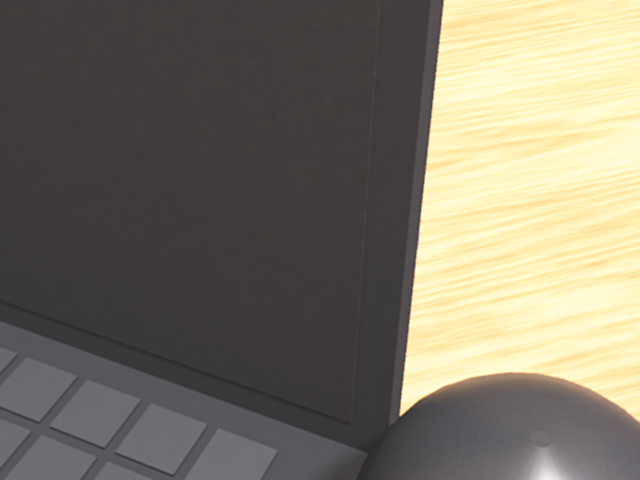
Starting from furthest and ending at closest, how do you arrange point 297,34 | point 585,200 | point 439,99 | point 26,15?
1. point 439,99
2. point 585,200
3. point 26,15
4. point 297,34

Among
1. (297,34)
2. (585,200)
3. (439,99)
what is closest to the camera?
(297,34)

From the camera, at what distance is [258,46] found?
0.182 metres

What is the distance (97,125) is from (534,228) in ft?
0.501

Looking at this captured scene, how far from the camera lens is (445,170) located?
0.331 meters

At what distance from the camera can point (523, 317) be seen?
0.910 feet

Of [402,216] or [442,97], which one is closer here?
[402,216]

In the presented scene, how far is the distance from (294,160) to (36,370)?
3.97 inches

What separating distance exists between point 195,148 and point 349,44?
4.5 cm

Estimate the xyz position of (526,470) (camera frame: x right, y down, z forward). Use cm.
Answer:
(3.4, 3.8, 15.9)

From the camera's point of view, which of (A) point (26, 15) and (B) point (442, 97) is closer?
(A) point (26, 15)

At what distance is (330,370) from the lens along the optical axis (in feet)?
0.716

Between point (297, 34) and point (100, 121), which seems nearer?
point (297, 34)

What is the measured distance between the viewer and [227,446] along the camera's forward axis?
9.02 inches

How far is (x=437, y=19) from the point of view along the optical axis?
17.0 cm

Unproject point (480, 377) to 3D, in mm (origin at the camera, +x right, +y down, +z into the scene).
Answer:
(31, 26, 184)

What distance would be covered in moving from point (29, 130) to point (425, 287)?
0.125 m

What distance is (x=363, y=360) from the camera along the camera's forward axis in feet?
0.699

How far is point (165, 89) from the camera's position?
0.645 feet

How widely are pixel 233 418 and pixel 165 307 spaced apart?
0.105ft

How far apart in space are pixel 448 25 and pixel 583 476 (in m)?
0.280

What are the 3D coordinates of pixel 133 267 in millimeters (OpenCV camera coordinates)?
(-44, 6, 229)

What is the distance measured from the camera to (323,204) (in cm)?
19.5
